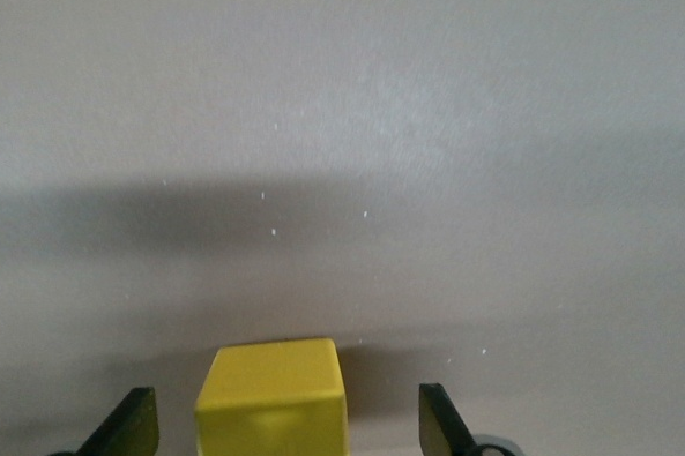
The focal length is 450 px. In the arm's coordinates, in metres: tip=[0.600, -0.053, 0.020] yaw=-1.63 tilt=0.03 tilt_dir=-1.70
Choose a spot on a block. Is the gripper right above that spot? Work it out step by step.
Block: pixel (275, 421)
Where the gripper would land: (288, 396)
Gap right in the picture ≈ -0.003 m
Gap up in the picture ≈ 0.002 m
Picture right, in the arm's axes = (cos(yaw), sin(yaw)) = (cos(-1.63), sin(-1.63)) = (-0.059, -0.998)
Picture up, in the arm's axes = (-sin(yaw), cos(yaw)) = (0.998, -0.059)
Move = gap right * picture right + gap up * picture up = -0.003 * (-0.059, -0.998) + 0.002 * (0.998, -0.059) = (0.002, 0.003) m
New position = tip + move = (0.600, -0.053) + (0.002, 0.003) = (0.602, -0.050) m
Distance to move = sqrt(0.002^2 + 0.003^2) = 0.004 m
Lined up (within 0.02 m)? 0.004 < 0.02, so yes
